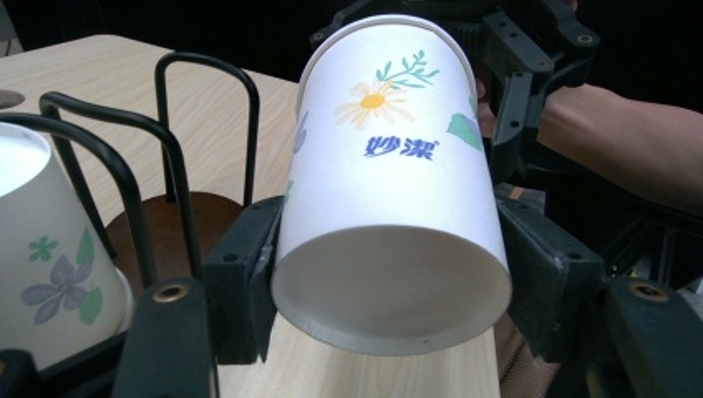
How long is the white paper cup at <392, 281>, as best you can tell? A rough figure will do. 3 inches
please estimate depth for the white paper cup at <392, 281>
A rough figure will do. 3 inches
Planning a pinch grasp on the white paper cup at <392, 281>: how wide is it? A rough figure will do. 2 inches
